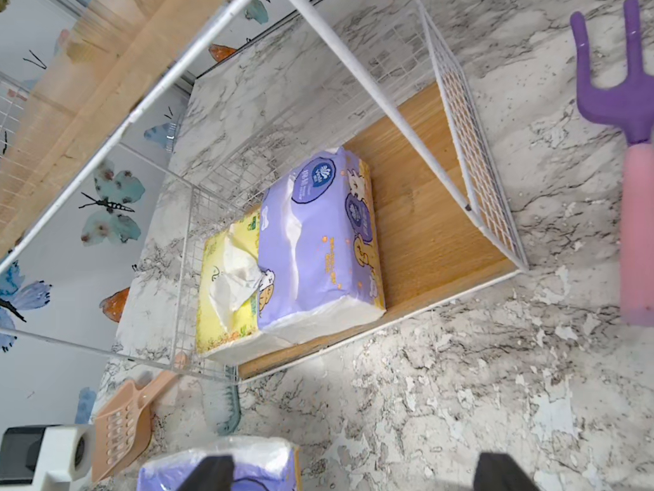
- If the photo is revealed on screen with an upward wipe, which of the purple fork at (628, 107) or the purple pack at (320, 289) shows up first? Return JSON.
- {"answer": "the purple pack"}
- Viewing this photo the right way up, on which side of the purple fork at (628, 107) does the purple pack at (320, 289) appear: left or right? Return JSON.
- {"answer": "left"}
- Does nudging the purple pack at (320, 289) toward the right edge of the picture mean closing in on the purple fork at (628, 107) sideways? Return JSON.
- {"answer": "yes"}
